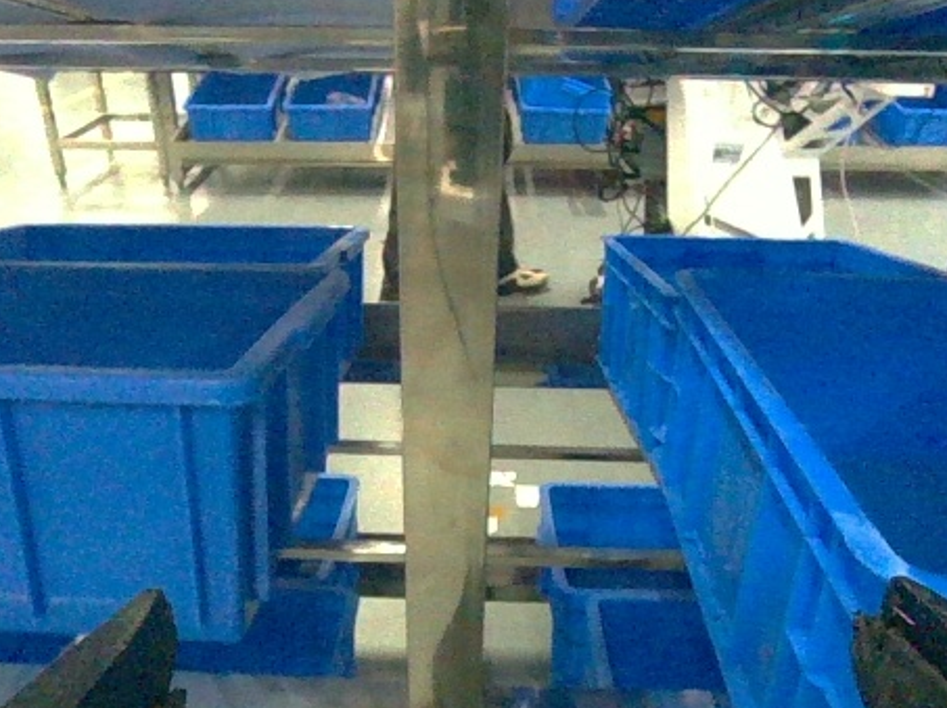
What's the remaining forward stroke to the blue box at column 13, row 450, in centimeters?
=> 31.2 centimeters
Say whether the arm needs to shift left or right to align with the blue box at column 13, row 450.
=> left
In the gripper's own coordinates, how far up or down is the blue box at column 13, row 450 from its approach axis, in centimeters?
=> down 18.3 centimeters
